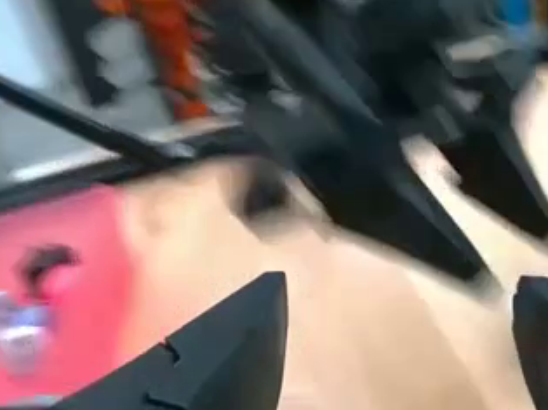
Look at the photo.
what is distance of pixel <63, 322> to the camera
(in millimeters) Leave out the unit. 303
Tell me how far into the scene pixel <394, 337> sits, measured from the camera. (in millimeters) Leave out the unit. 312
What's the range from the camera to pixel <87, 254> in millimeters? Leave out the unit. 467
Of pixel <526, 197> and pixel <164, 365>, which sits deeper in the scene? pixel <526, 197>
